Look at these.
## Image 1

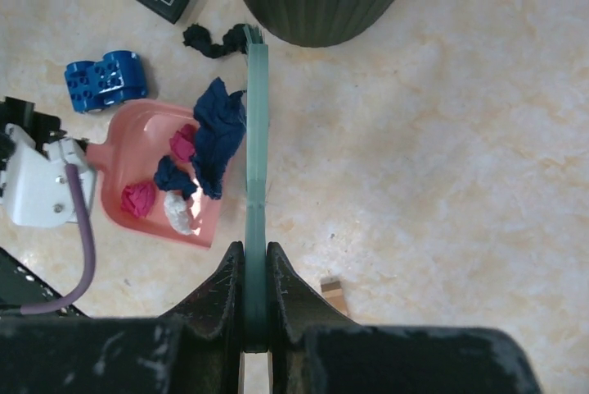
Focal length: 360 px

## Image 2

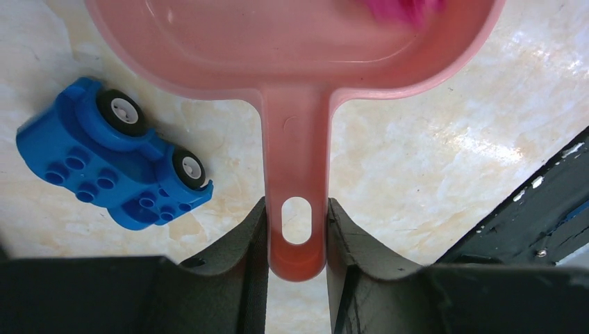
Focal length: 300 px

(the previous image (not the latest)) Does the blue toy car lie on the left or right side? left
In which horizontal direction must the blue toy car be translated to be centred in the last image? right
